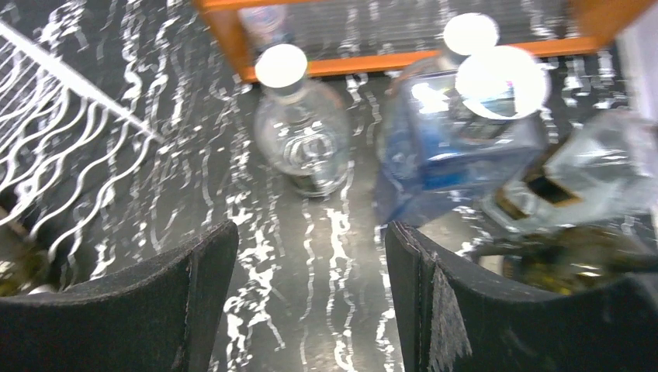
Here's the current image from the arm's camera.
Is the camera closer to pixel (x=467, y=22) than to pixel (x=486, y=65)? (yes/no) no
Which one's further back, pixel (x=545, y=132) or pixel (x=507, y=201)? pixel (x=545, y=132)
Which has more distance from the camera: pixel (x=256, y=159) or pixel (x=220, y=288)? pixel (x=256, y=159)
